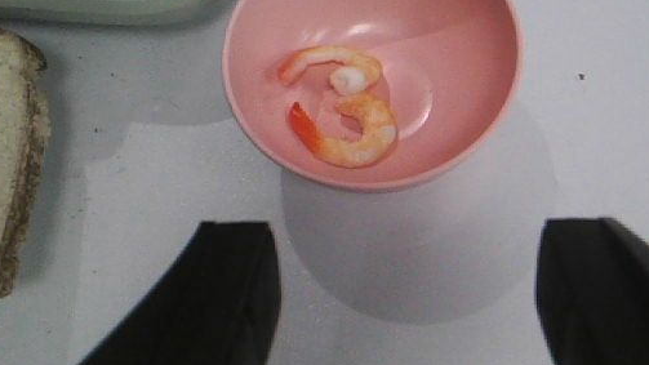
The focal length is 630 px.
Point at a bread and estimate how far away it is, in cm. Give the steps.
Pixel: (17, 123)
Opposite edges: (17, 35), (17, 267)
Span in pixels = 267 - 35 = 232 px
Actual span: about 11.4 cm
Distance = focal length * actual span / span in pixels = 630 * 11.4 / 232 = 31.0 cm
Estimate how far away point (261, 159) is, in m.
0.329
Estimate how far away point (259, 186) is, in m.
0.323
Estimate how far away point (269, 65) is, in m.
0.316
